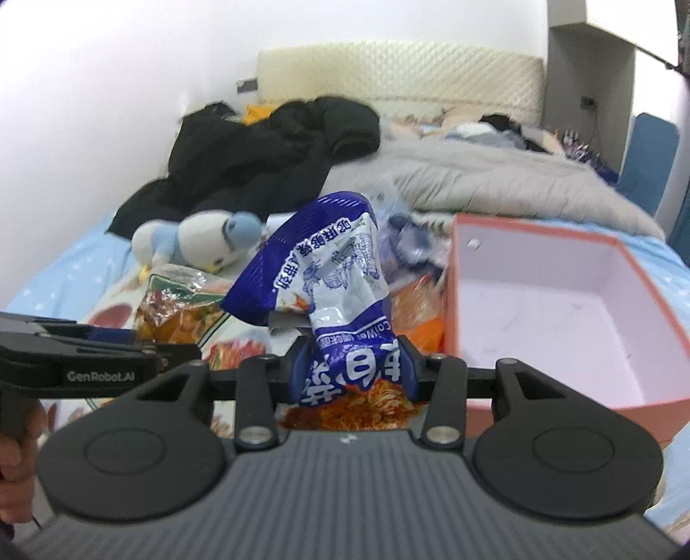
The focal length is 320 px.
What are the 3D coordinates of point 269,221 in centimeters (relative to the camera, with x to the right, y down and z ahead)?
(-15.8, -8.8, 61.7)

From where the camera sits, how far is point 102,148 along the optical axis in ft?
3.756

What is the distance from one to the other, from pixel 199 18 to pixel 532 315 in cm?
256.2

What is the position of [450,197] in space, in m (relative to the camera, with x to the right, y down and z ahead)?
(0.246, -0.167, 0.738)

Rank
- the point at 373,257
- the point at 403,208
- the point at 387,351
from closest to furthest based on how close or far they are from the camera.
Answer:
the point at 387,351
the point at 373,257
the point at 403,208

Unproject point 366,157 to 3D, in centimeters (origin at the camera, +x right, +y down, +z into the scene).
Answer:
(4.6, -28.4, 80.6)

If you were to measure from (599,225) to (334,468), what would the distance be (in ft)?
2.993

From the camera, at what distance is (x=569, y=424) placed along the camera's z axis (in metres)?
0.050

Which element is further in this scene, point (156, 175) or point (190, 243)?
point (156, 175)

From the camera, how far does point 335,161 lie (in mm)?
809

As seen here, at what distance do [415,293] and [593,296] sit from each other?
35.2cm

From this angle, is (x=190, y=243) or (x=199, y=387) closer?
(x=199, y=387)

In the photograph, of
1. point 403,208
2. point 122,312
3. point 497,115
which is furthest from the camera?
point 497,115

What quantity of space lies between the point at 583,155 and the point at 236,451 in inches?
89.15

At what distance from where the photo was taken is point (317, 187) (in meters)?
0.758

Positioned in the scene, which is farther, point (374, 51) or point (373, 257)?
point (374, 51)

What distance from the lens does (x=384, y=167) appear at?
0.778 m

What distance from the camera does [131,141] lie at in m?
1.343

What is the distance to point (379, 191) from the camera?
2.261 ft

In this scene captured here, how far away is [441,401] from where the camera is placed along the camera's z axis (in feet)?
0.225

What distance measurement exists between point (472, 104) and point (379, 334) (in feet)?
6.590

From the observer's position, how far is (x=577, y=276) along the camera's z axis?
18.21 inches
